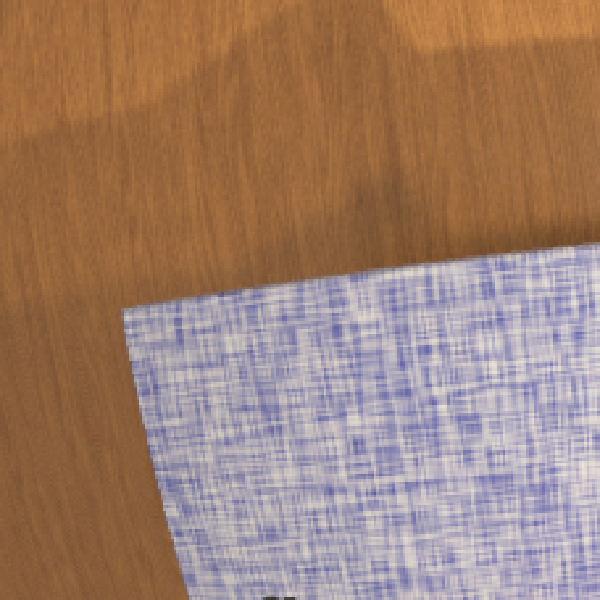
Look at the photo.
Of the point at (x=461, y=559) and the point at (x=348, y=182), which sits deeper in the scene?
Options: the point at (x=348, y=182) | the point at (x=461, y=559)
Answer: the point at (x=348, y=182)
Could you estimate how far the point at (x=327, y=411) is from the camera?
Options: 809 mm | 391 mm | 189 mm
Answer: 391 mm
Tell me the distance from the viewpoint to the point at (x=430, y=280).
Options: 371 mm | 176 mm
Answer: 371 mm
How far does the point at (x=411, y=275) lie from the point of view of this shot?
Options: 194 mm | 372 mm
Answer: 372 mm
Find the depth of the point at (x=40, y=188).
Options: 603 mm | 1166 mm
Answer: 1166 mm
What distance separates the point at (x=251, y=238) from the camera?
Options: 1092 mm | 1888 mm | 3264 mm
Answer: 1092 mm
